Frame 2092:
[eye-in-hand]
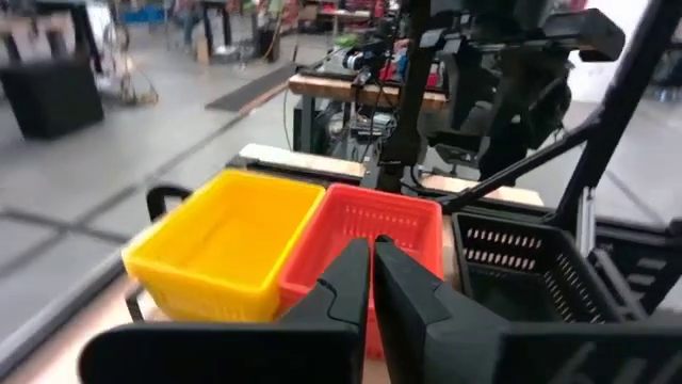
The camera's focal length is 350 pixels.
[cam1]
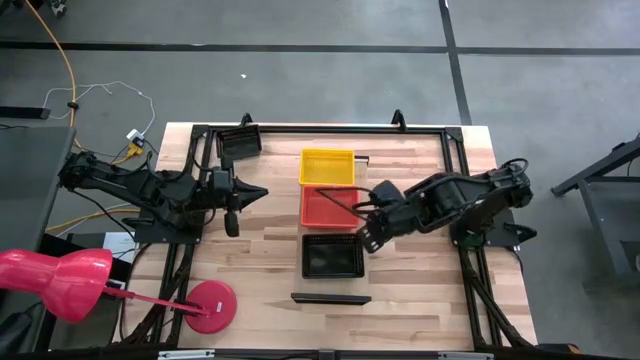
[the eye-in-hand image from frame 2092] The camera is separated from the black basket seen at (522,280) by 22.9 inches.
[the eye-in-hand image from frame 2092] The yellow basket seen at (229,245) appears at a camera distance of 13.7 inches.
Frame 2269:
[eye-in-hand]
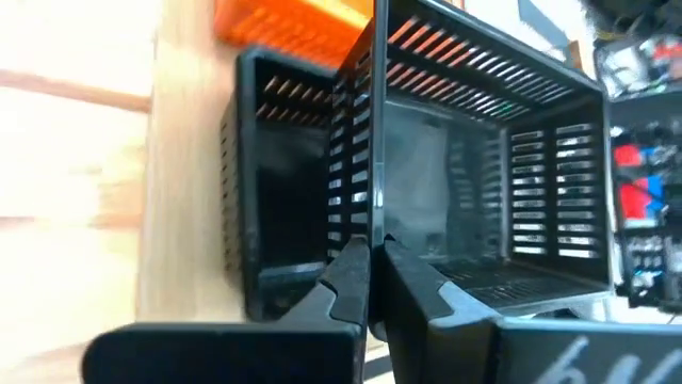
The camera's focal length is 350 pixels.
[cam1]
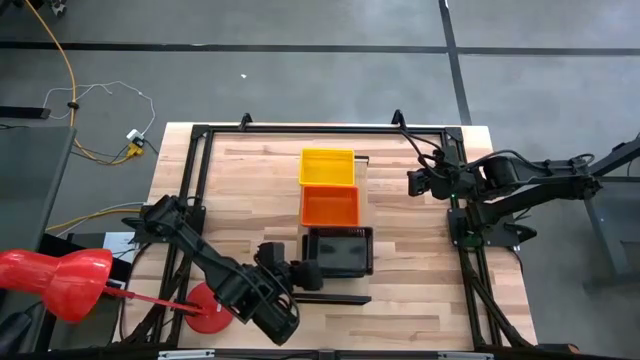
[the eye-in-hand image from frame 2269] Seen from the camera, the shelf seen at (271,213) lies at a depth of 7.7 inches.
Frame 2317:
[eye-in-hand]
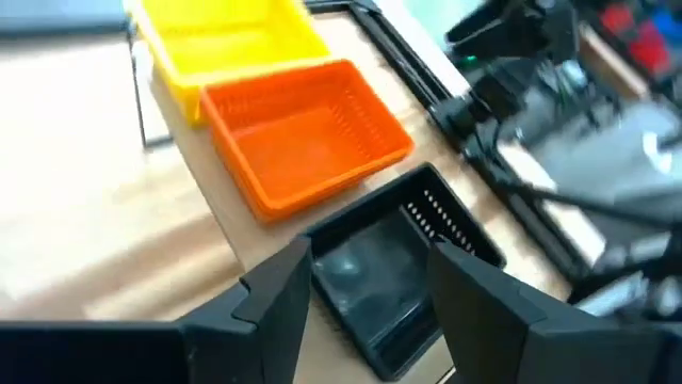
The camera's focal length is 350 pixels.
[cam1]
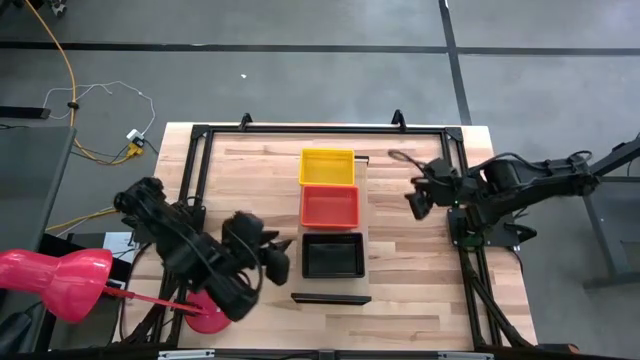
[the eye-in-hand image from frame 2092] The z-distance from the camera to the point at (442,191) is 29.2 inches.
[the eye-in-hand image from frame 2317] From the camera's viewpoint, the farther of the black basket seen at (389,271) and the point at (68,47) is the point at (68,47).
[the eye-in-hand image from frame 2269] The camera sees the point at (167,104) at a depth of 6.9 inches.
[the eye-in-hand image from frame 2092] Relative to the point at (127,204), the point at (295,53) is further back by 127.5 inches.
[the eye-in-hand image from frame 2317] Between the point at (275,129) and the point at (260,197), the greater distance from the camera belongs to the point at (275,129).
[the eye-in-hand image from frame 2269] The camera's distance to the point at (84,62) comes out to 10.7 inches.
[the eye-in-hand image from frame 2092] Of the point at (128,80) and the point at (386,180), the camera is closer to the point at (386,180).
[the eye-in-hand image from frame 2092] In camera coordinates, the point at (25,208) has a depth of 82.9 inches.
